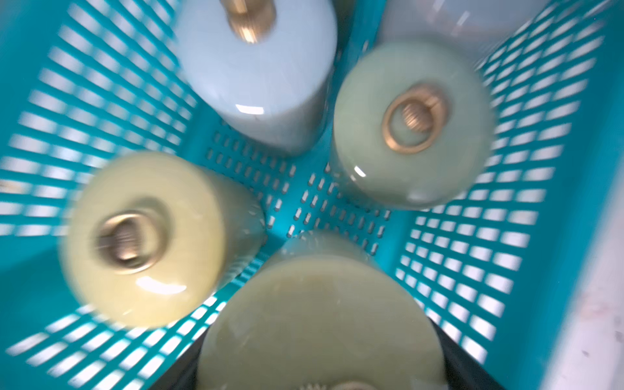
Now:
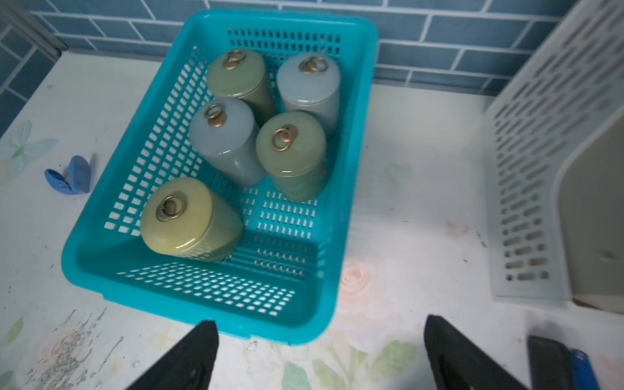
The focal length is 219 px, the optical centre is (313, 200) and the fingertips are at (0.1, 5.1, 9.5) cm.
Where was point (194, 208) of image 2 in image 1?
[186, 250]
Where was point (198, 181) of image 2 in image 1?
[192, 168]
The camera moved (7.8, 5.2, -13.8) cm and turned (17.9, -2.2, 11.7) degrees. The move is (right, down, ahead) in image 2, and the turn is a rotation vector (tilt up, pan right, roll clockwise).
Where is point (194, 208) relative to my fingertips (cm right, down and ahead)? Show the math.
In image 1: (186, 250)
Lens distortion: small
Corrected for the turn = (186, 250) rotated by (-17.9, 2.2, -11.7) degrees = (200, 357)
Disparity in y = 357 - 208 = 149 px
Pixels from centre = 357 - 200 = 157 px
Depth = (focal length · move down - pixels from centre · move ahead) / disparity = (219 · 5.2 - 157 · (-13.8)) / 149 = (1138.8 - (-2166.6)) / 149 = 3305.4 / 149 = 22.2 cm
Right of the camera = (x - centre x) · depth / focal length = (194 - 313) · 22.2 / 219 = -12.1 cm
Down from the camera = (y - centre y) · depth / focal length = (208 - 200) · 22.2 / 219 = 0.8 cm
Offset = (right, down, depth) - fingertips = (-12.1, 0.8, 22.2) - (0.1, 5.1, 9.5) = (-12.2, -4.3, 12.7) cm
Between the fingers? no
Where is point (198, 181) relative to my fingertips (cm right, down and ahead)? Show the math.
In image 1: (192, 168)
Lens distortion: small
Corrected for the turn = (192, 168) rotated by (-17.9, 2.2, -11.7) degrees = (203, 261)
Disparity in y = 261 - 181 = 80 px
Pixels from centre = 261 - 200 = 61 px
Depth = (focal length · move down - pixels from centre · move ahead) / disparity = (219 · 5.2 - 61 · (-13.8)) / 80 = (1138.8 - (-841.8)) / 80 = 1980.6 / 80 = 24.8 cm
Right of the camera ≈ -13.1 cm
Down from the camera ≈ -2.0 cm
Offset = (right, down, depth) - fingertips = (-13.1, -2.0, 24.8) - (0.1, 5.1, 9.5) = (-13.2, -7.1, 15.3) cm
Between the fingers? no
